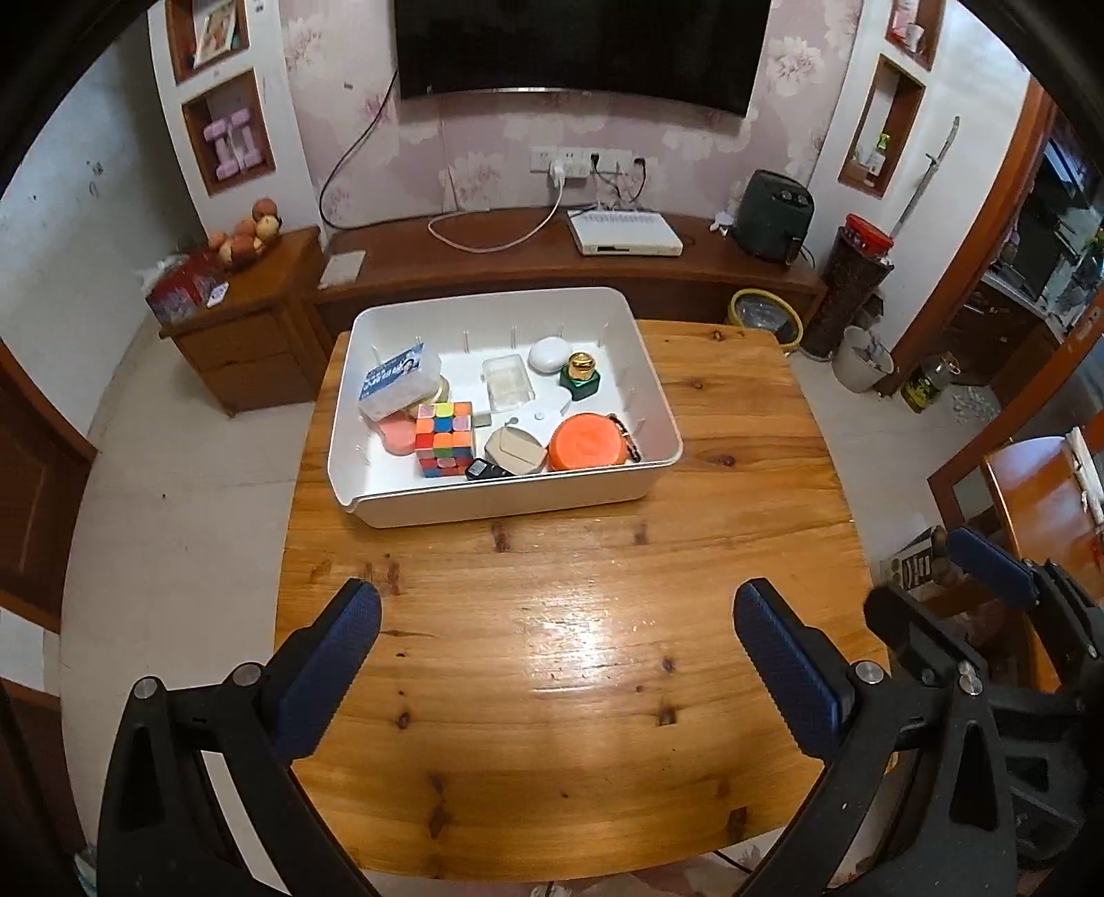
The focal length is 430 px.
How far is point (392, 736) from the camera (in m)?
0.29
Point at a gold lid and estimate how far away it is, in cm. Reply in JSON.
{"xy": [579, 372], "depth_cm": 45.5}
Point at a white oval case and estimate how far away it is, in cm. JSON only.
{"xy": [550, 355], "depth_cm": 49.4}
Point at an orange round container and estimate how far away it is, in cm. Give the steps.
Position in the image: (587, 444)
Edge pixels: (548, 445), (621, 436)
Apparent size = √((621 - 548)² + (445 - 436)²) = 74 px
Actual size ≈ 7.1 cm
Depth = focal length · actual size / apparent size = 430 · 7.1 / 74 = 41.3 cm
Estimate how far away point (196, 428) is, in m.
1.18
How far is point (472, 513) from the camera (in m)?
0.38
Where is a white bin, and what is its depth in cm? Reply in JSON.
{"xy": [507, 507], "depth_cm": 37.9}
